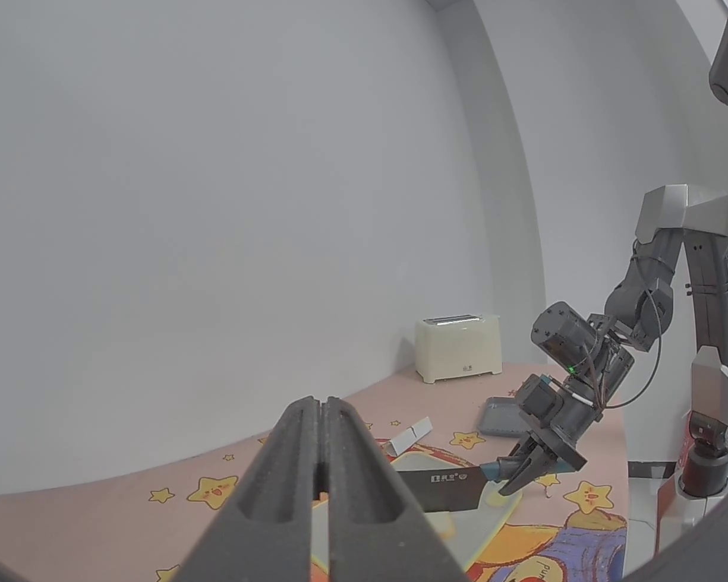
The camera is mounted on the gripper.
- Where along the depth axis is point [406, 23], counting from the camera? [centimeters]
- 129.2 cm
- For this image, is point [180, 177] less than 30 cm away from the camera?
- nope
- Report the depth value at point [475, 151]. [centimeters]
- 177.5 cm
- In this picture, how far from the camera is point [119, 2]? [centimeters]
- 31.5 cm
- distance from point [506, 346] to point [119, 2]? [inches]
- 83.4 in
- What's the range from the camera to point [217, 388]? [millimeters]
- 515 mm
